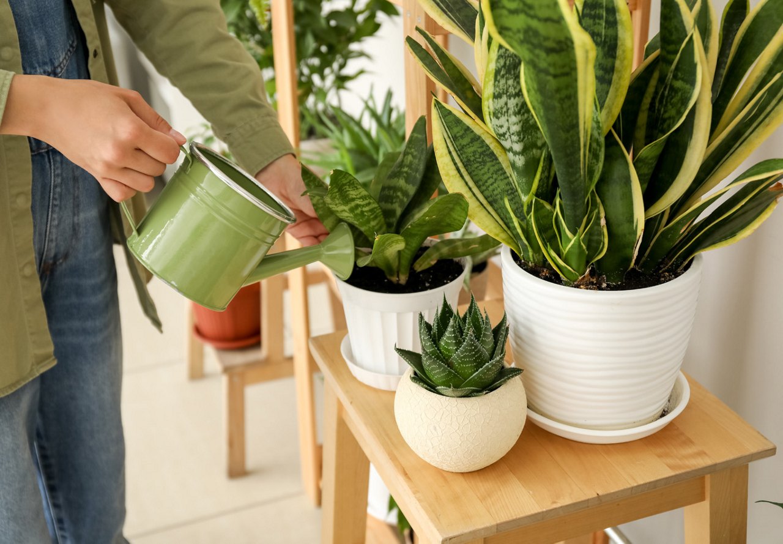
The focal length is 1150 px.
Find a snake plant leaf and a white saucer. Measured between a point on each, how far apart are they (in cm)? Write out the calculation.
Snake plant leaf: at (682, 150), depth: about 107.0 cm
White saucer: at (618, 434), depth: about 115.5 cm
Offset across the image: about 27.9 cm
Depth offset = 115.5 - 107.0 = 8.5 cm
Total distance = sqrt(offset across the image^2 + depth offset^2) = sqrt(27.9^2 + 8.5^2) = 29.2 cm
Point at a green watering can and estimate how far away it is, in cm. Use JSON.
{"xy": [222, 233], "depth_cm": 115.4}
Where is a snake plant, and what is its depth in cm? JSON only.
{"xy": [394, 210], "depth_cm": 127.6}
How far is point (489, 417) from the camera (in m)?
1.110
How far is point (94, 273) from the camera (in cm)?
149.5
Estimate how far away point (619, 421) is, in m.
1.156
